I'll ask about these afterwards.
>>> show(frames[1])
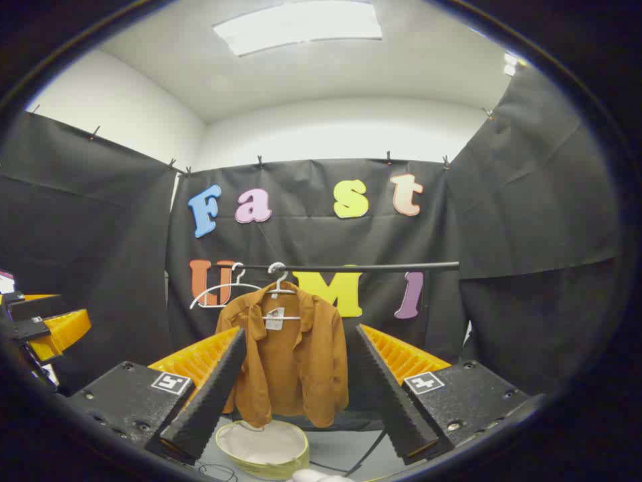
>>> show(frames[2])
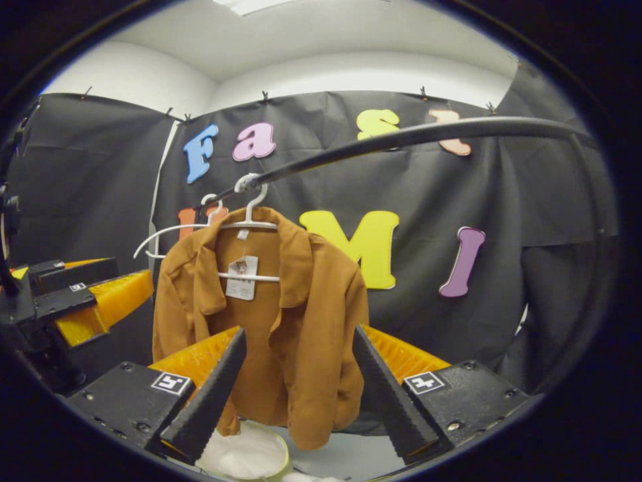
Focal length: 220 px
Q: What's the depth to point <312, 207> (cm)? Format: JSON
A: {"result_cm": 79.1}
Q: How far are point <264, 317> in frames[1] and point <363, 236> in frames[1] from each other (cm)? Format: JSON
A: {"result_cm": 71.8}
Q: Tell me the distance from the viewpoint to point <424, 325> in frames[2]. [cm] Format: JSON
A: {"result_cm": 69.4}
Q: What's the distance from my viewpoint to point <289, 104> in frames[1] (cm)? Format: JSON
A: {"result_cm": 189.9}
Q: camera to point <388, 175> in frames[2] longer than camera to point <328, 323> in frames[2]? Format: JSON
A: {"result": true}
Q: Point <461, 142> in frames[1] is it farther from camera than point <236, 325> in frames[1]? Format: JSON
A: {"result": true}
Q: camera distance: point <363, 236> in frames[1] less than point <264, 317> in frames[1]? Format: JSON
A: {"result": false}
